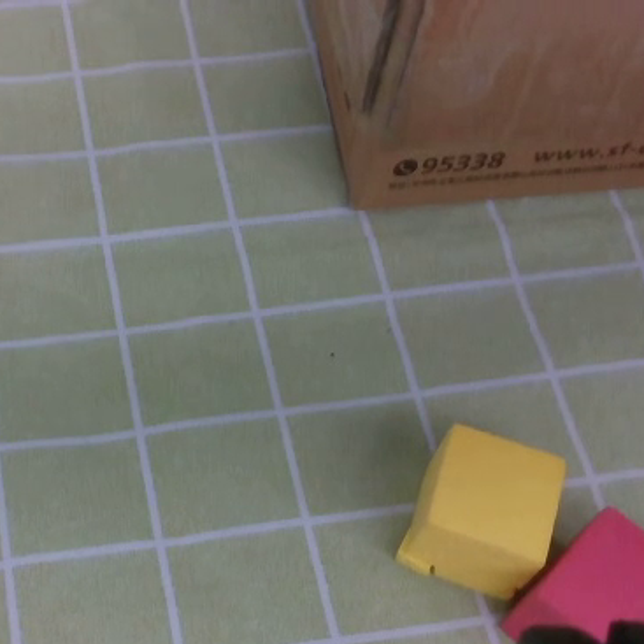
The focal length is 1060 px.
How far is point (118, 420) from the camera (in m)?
0.37
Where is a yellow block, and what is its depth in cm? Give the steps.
Location: (488, 504)
Edge pixels: (462, 584), (510, 441)
Size in pixels = √((510 − 462)² + (584 − 441)²) = 151 px
True size ≈ 4.9 cm
Distance from the camera = focal length × true size ÷ size in pixels = 1060 × 4.9 ÷ 151 = 34.4 cm
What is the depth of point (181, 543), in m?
0.35
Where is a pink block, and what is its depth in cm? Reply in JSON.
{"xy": [616, 574], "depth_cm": 31.2}
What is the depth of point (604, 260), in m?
0.41
